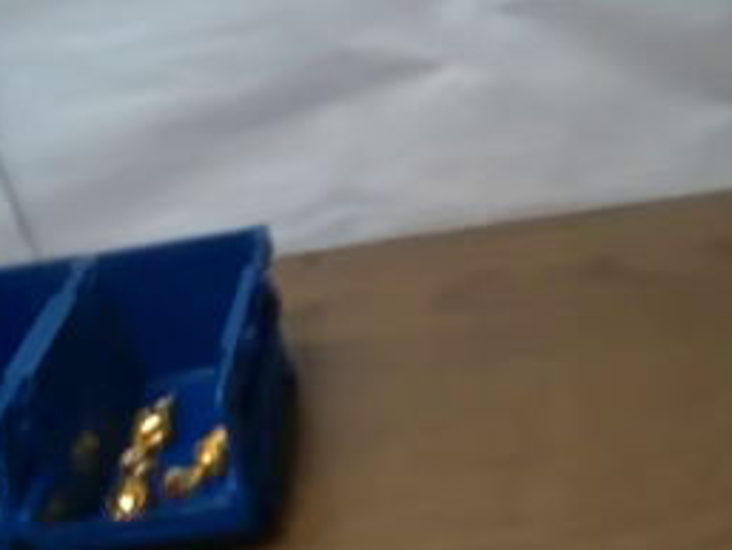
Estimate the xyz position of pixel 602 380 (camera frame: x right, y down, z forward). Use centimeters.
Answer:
(11.6, 5.2, 45.0)

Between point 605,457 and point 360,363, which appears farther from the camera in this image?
point 360,363

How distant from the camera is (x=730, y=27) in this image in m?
0.53

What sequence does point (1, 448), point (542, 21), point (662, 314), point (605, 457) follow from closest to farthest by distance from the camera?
point (1, 448) < point (605, 457) < point (662, 314) < point (542, 21)

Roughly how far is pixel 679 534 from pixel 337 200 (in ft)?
1.02

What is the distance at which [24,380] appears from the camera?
1.278 ft

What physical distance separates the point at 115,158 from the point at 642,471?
36.6 cm

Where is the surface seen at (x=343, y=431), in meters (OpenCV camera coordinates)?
(-0.011, 0.077, 0.455)

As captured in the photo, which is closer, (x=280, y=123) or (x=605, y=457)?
(x=605, y=457)

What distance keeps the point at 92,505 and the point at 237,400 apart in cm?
10.0

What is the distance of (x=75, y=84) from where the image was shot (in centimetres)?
56.1

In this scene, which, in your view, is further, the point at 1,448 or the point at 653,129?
the point at 653,129

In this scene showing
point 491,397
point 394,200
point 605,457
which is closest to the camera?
point 605,457

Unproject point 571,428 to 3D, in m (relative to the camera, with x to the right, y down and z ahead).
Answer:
(0.095, 0.071, 0.422)

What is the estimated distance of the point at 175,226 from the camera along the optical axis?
0.60 m

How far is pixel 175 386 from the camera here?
1.661 ft

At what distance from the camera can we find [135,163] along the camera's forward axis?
1.915ft

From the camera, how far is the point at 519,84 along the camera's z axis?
1.806ft

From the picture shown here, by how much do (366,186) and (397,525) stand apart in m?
0.25

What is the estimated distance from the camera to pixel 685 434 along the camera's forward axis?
0.41 metres

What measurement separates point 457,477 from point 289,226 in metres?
0.24

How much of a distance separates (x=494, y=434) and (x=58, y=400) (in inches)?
7.74

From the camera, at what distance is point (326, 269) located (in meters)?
0.60
